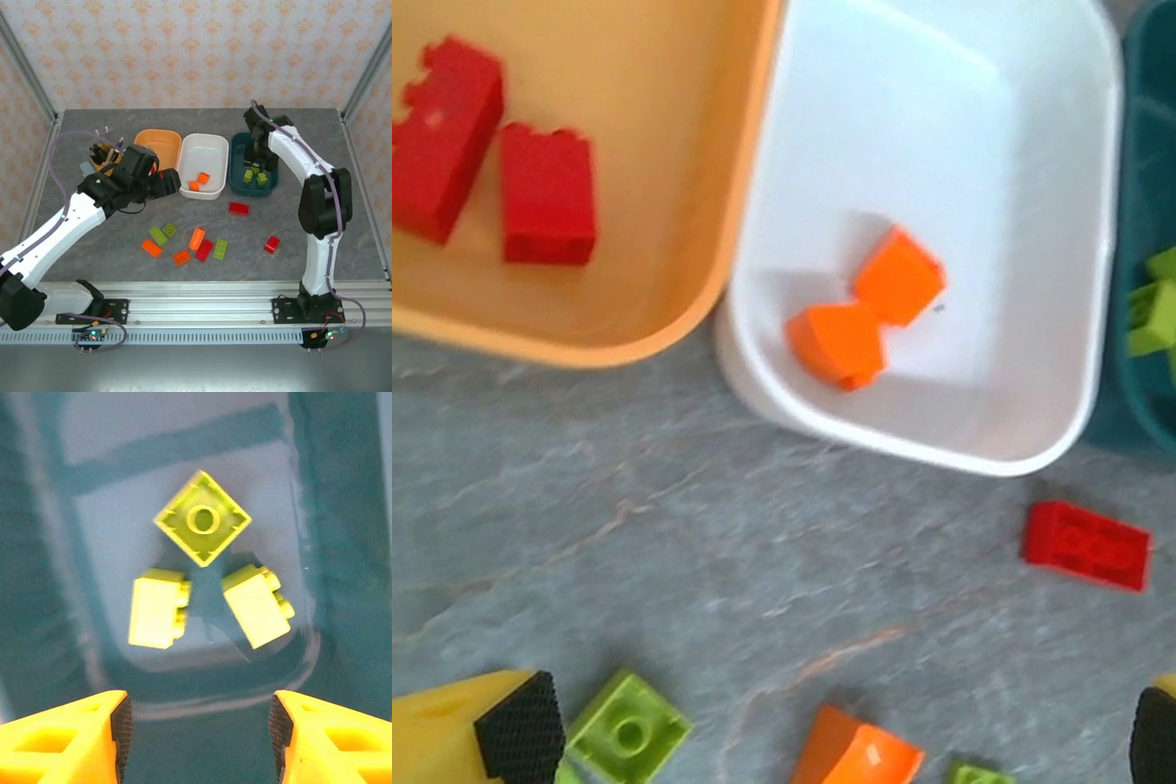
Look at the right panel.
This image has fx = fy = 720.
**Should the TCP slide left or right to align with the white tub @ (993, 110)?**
right

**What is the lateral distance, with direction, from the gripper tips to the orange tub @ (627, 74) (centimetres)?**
left: 9.4 cm

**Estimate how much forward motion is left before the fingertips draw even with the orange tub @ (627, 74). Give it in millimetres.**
269 mm

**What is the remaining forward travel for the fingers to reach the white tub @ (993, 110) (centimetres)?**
35.4 cm

